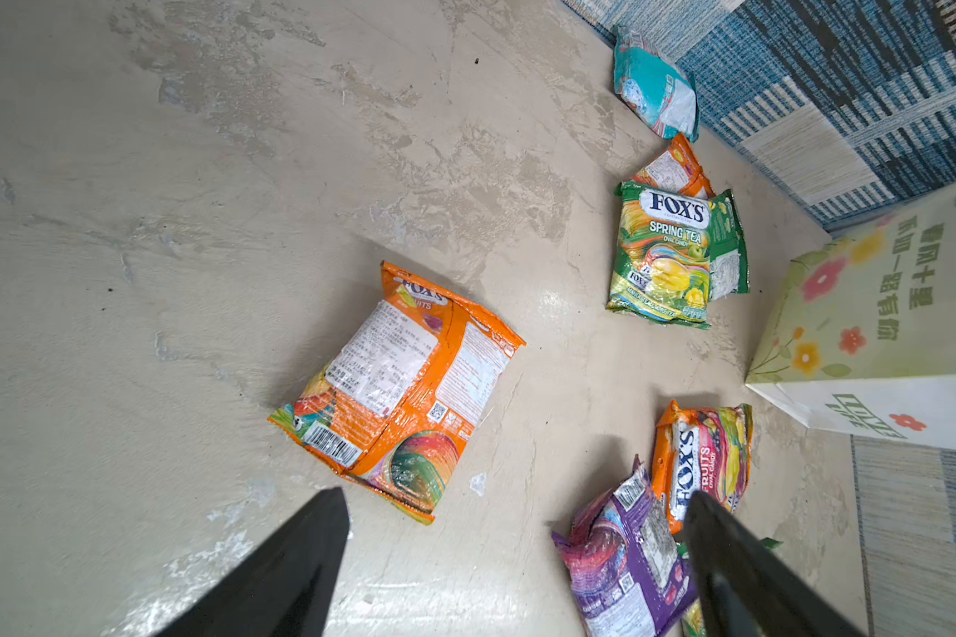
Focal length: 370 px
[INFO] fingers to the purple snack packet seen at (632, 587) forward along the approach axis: 11.9 cm
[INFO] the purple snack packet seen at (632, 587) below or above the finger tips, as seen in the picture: Below
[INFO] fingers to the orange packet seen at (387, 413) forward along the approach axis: 12.6 cm
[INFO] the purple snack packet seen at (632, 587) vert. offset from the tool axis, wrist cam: 26.5 cm down
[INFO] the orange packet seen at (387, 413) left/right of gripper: Left
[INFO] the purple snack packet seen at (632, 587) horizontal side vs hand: Right
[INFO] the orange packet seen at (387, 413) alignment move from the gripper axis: 8.6 cm left, then 8.7 cm down
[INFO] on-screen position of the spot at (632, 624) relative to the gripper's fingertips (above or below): Below
